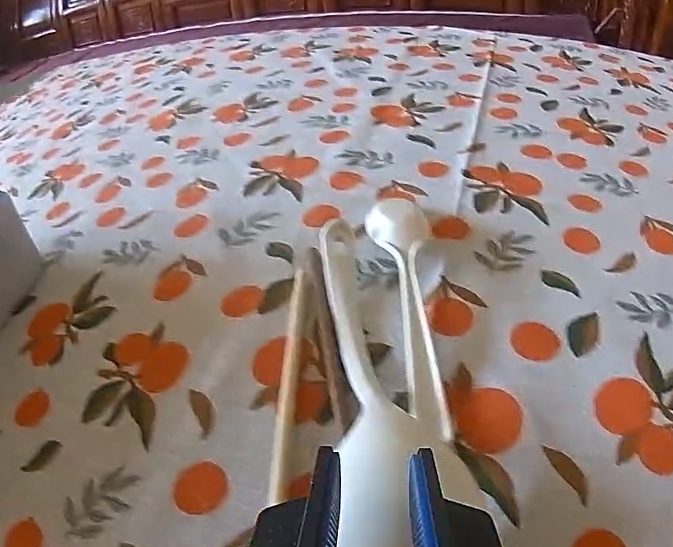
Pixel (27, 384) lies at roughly 21.8 centimetres from the camera.
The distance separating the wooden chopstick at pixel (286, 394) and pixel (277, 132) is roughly 24.0 centimetres.
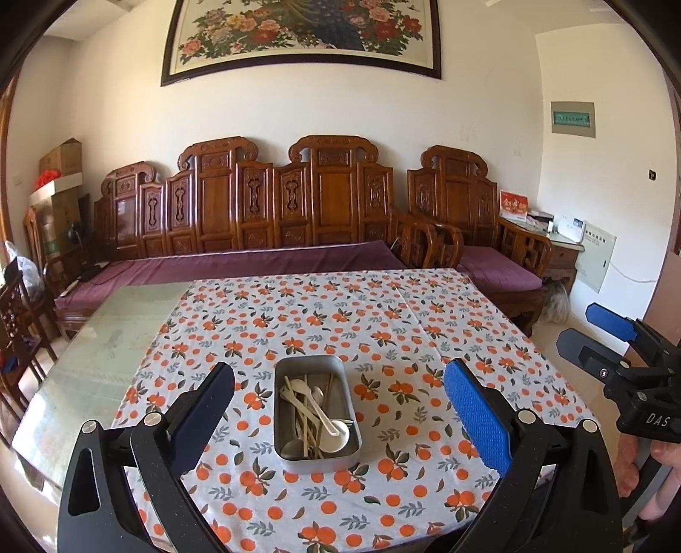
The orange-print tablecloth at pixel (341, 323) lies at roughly 65.3 centimetres from the camera.
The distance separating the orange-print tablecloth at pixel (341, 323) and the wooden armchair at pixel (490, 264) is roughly 106.1 centimetres.
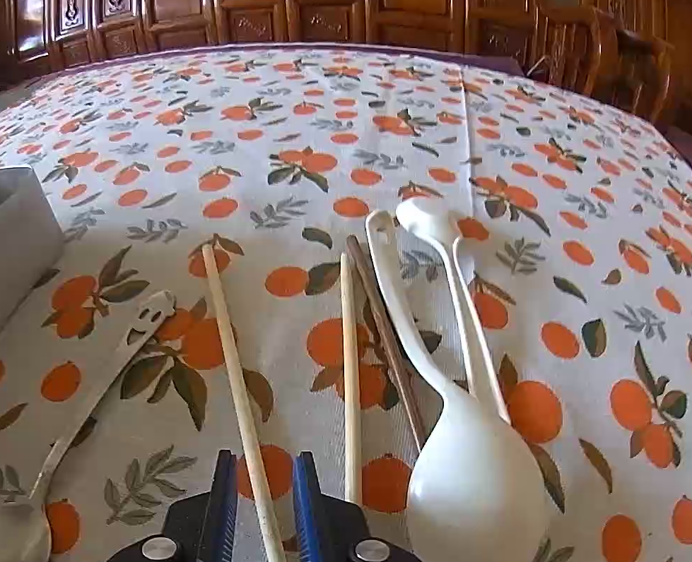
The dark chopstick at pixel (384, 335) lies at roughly 17.7 centimetres from the camera.
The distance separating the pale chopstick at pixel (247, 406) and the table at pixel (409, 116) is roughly 30.6 centimetres.
